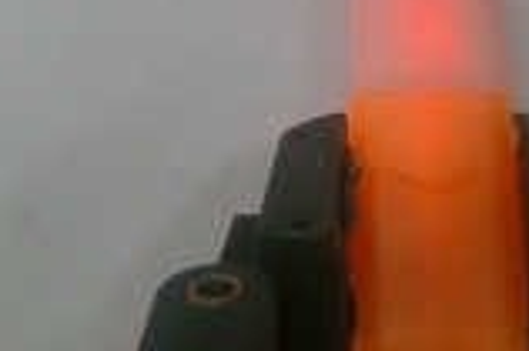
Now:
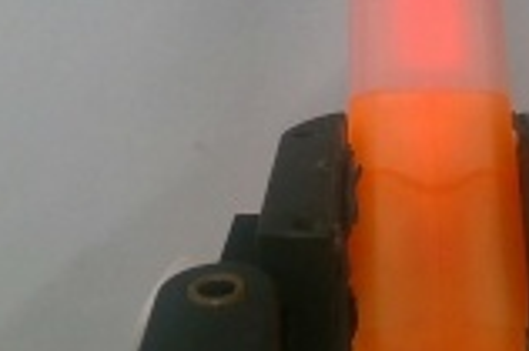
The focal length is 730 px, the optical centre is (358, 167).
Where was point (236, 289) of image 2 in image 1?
on the gripper
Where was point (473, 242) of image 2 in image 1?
moved
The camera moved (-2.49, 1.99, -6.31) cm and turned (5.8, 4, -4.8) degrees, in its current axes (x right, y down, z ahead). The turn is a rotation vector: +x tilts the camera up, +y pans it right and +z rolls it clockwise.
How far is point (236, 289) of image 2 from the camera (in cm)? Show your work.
Match in image 1: it moves with the camera, so can't triangulate
Depth ≈ 7.2 cm
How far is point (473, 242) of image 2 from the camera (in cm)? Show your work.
Match in image 1: it moved, so can't triangulate
Depth ≈ 8.6 cm
